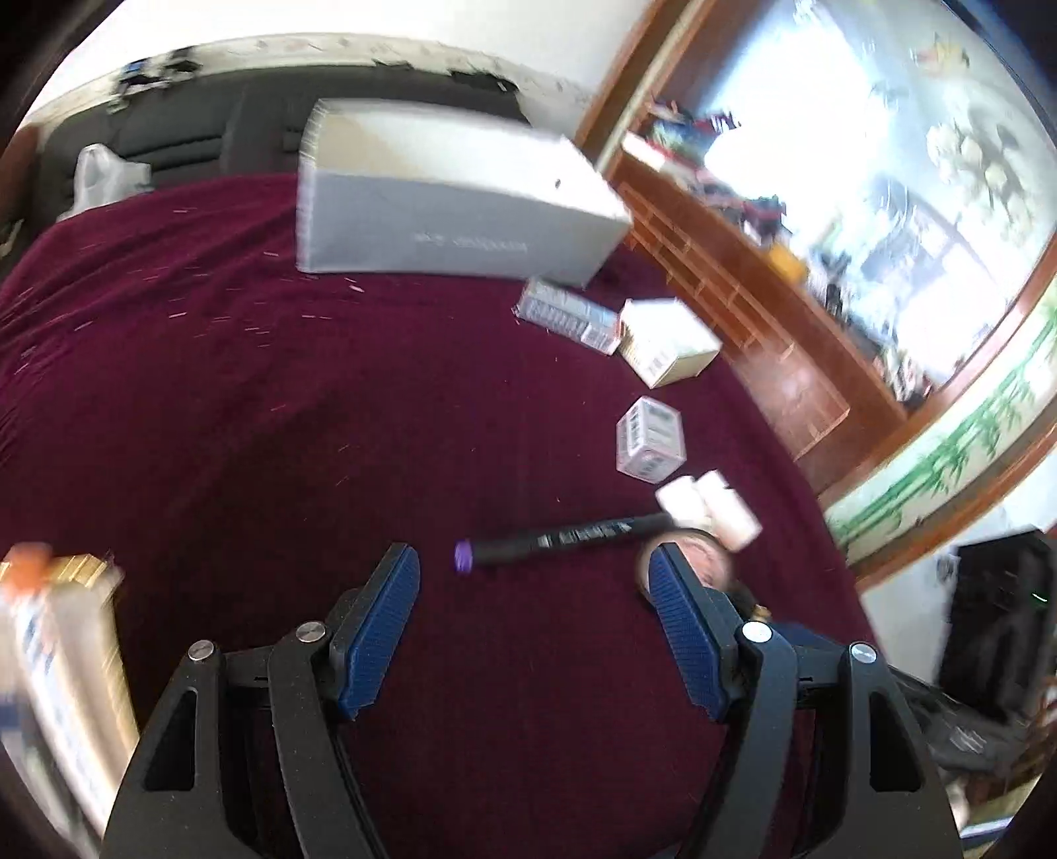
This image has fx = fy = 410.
Looking at the picture, what's the actual width of the small box seen at <651, 451>?
1. 1.3 inches 2. 1.9 inches
Answer: 2. 1.9 inches
i need the depth for the small box seen at <651, 451>
1. 5.0 inches 2. 10.3 inches 3. 1.2 inches 4. 2.4 inches
Answer: 2. 10.3 inches
the depth at the maroon cloth?
1. 7.4 inches 2. 11.7 inches
Answer: 1. 7.4 inches
